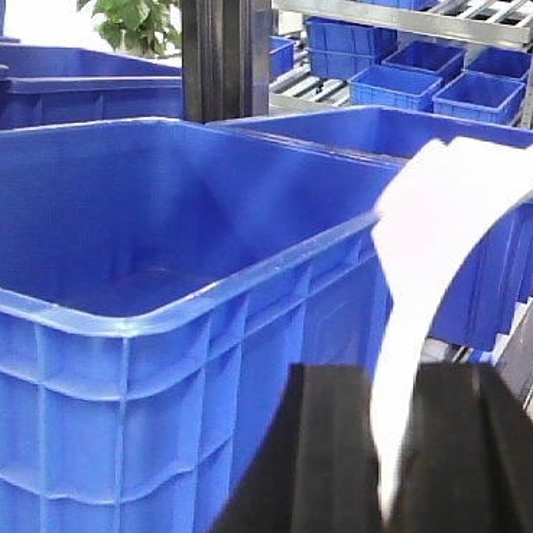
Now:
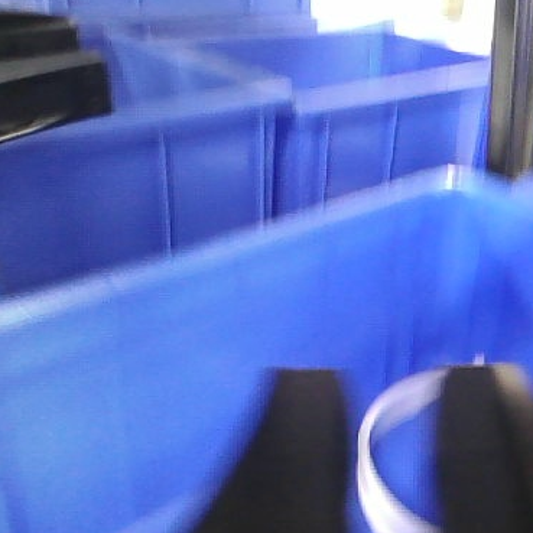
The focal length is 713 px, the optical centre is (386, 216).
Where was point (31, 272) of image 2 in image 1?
out of view
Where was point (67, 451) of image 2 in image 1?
out of view
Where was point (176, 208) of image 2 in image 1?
out of view
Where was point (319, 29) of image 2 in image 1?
[21, 43]
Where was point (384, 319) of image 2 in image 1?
[109, 222]
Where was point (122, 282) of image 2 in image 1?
out of view
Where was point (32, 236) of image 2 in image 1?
out of view
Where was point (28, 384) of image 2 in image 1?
out of view
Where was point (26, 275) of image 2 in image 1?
out of view
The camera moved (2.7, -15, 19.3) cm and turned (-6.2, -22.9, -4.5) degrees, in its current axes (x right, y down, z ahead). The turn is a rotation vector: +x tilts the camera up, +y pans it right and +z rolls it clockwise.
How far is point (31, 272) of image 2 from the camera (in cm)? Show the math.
In image 1: out of view, so can't triangulate
Depth ≈ 53.9 cm
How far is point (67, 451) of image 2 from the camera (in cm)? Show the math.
In image 1: out of view, so can't triangulate
Depth ≈ 35.4 cm
